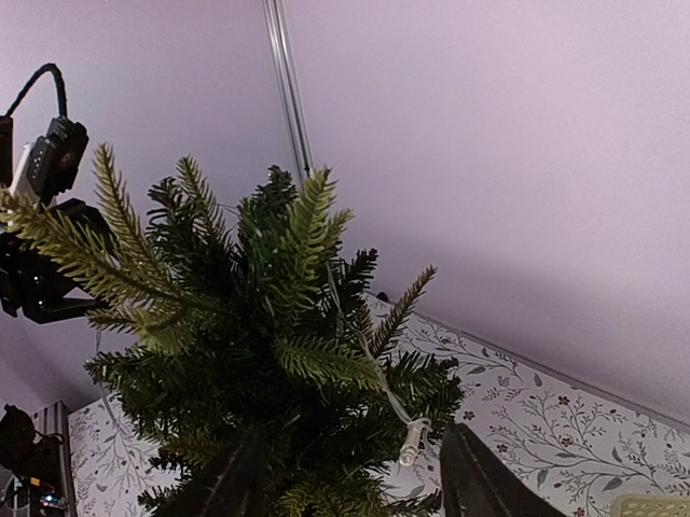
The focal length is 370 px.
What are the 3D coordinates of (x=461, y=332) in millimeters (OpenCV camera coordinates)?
(220, 144, 670)

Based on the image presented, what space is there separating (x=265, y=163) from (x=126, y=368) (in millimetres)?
690

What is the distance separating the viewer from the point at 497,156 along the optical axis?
47.7cm

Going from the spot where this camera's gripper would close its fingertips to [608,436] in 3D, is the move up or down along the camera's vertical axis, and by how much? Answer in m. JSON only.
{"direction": "down", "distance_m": 0.189}

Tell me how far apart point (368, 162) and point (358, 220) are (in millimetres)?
143

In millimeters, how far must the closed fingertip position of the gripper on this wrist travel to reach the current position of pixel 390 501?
371

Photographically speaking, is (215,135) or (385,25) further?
(215,135)

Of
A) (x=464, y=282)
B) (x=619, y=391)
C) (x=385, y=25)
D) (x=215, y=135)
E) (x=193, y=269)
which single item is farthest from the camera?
(x=215, y=135)

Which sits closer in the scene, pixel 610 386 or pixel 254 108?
pixel 610 386

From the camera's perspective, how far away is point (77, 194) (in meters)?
0.55

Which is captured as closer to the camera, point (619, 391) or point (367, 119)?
point (619, 391)

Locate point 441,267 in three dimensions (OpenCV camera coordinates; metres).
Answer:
(0.172, 0.020, 0.653)

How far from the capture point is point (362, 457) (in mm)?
198

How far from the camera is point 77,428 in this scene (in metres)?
0.52

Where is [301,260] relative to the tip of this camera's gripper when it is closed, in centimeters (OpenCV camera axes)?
(-2.0, -5.1, 6.0)

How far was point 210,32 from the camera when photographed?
0.63 m

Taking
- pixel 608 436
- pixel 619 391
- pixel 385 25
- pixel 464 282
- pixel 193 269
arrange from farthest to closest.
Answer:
pixel 464 282, pixel 385 25, pixel 619 391, pixel 608 436, pixel 193 269

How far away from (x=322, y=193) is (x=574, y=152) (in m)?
0.40

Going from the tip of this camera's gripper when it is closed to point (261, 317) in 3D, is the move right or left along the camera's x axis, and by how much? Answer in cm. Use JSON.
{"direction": "left", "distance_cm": 4.5}

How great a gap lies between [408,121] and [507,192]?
0.673 ft

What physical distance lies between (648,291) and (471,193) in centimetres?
29.9

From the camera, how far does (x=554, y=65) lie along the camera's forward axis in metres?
0.35

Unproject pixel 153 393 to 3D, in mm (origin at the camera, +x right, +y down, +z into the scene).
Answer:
(-99, 71, 162)

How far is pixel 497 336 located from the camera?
1.973 feet

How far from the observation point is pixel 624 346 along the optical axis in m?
0.41

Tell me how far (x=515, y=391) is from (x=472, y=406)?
0.07m

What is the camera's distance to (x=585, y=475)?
1.082ft
